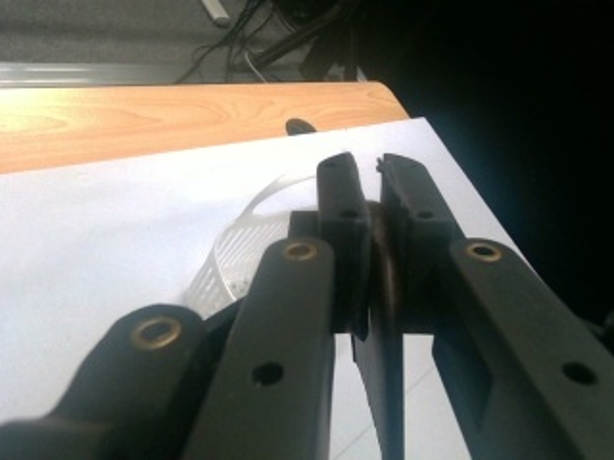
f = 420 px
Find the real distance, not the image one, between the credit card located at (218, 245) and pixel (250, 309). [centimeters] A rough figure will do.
I can't answer that: there isn't a credit card in the photo.
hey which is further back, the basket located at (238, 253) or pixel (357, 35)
Pixel (357, 35).
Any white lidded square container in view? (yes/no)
No.
